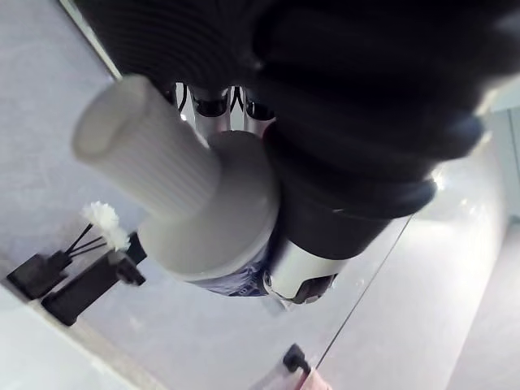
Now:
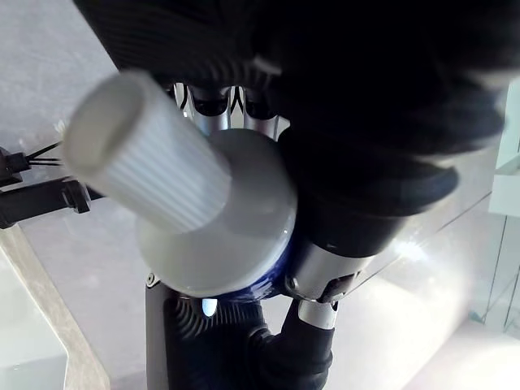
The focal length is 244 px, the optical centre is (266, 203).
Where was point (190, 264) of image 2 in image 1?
moved
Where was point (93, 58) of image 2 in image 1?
hidden
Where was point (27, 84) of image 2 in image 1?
[35, 184]
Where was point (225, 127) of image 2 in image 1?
on the gripper
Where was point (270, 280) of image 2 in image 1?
on the gripper
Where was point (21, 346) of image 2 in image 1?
out of view
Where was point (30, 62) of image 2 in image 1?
[30, 163]
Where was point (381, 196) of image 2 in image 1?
on the gripper
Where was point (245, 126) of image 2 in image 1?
on the gripper
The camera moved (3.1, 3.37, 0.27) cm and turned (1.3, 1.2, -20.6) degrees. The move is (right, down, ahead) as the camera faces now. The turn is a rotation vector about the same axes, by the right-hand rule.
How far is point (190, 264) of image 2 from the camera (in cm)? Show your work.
In image 1: it moved, so can't triangulate
Depth ≈ 7.5 cm
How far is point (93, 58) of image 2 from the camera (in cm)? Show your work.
In image 1: hidden, so can't triangulate
Depth ≈ 38.0 cm
